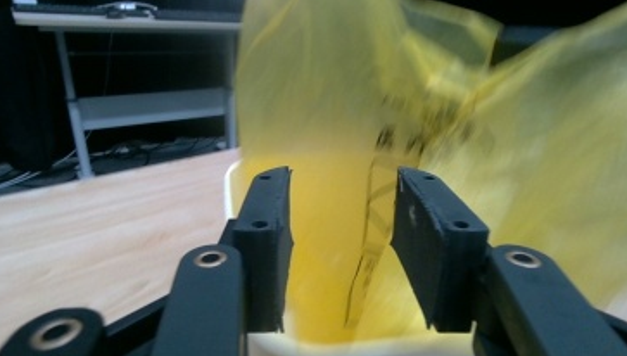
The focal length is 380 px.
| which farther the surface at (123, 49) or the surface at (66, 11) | The surface at (123, 49) |
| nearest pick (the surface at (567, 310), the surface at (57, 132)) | The surface at (567, 310) |
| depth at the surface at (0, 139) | 1.65m |
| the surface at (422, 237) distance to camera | 0.09m |
